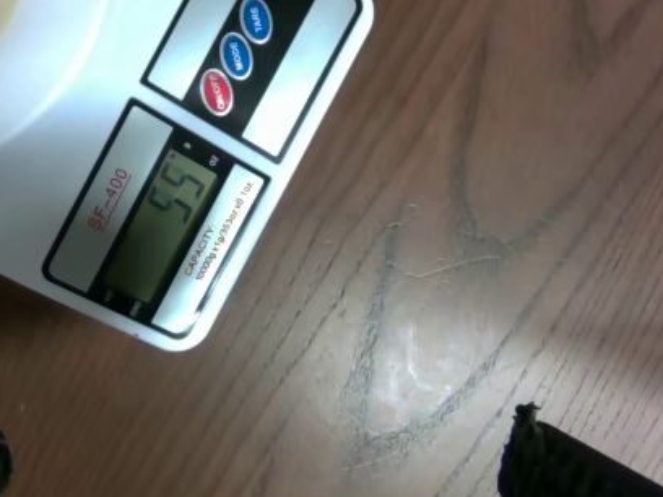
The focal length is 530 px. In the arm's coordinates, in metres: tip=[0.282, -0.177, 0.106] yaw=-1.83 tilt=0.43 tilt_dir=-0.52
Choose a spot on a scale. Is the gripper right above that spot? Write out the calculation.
Scale: at (112, 208)
Going straight down, the gripper lands at: (222, 338)
Error right in the picture: about -0.039 m
Error up in the picture: about 0.049 m
Picture right, in the arm's axes = (cos(yaw), sin(yaw)) = (cos(-1.83), sin(-1.83)) = (-0.256, -0.967)
Picture up, in the arm's axes = (-sin(yaw), cos(yaw)) = (0.967, -0.256)
Move = error right * picture right + error up * picture up = -0.039 * (-0.256, -0.967) + 0.049 * (0.967, -0.256) = (0.057, 0.025) m
Goal = tip + move = (0.282, -0.177) + (0.057, 0.025) = (0.339, -0.152) m
Length of the move = sqrt(0.057^2 + 0.025^2) = 0.062 m
Lined up (within 0.02 m)? 0.062 >= 0.02, so no
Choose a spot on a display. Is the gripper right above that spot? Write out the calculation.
Display: at (177, 197)
Going straight down, the gripper lands at: (222, 338)
Error right in the picture: about -0.017 m
Error up in the picture: about 0.053 m
Picture right, in the arm's axes = (cos(yaw), sin(yaw)) = (cos(-1.83), sin(-1.83)) = (-0.256, -0.967)
Picture up, in the arm's axes = (-sin(yaw), cos(yaw)) = (0.967, -0.256)
Move = error right * picture right + error up * picture up = -0.017 * (-0.256, -0.967) + 0.053 * (0.967, -0.256) = (0.056, 0.003) m
Goal = tip + move = (0.282, -0.177) + (0.056, 0.003) = (0.338, -0.174) m
Length of the move = sqrt(0.056^2 + 0.003^2) = 0.056 m
Lined up (within 0.02 m)? 0.056 >= 0.02, so no
